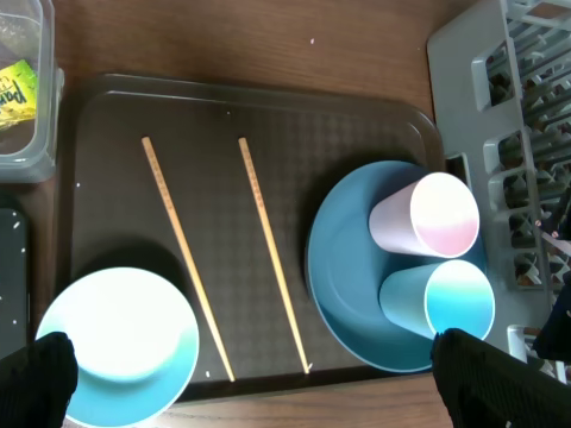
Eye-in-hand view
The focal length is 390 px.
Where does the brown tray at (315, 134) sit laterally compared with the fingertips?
2.7 inches right.
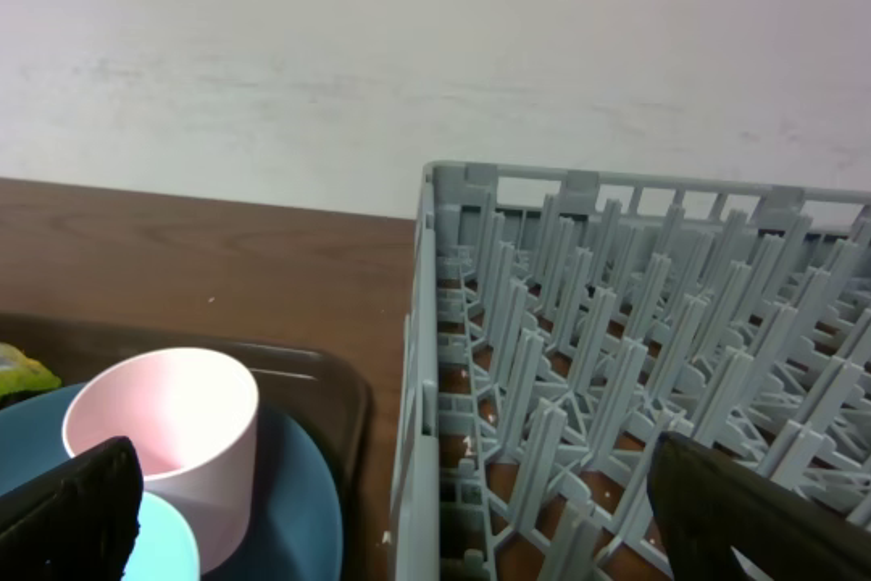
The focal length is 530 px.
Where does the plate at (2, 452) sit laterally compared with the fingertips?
7.2 inches left.
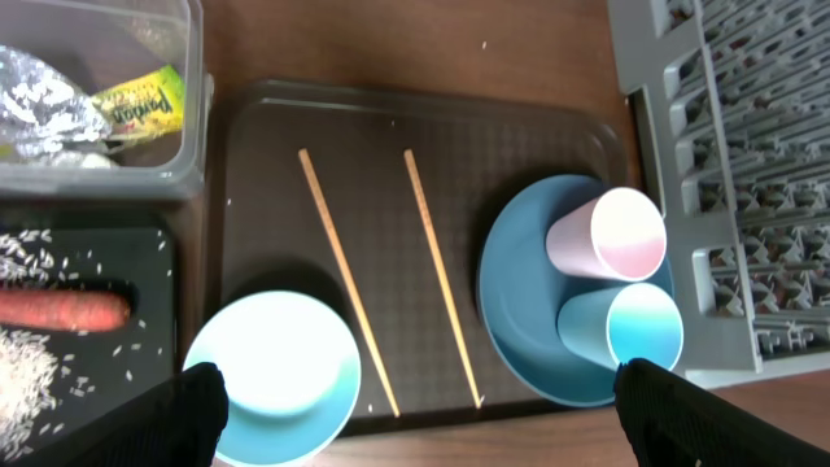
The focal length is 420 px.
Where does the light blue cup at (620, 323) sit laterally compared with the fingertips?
7.1 inches right.
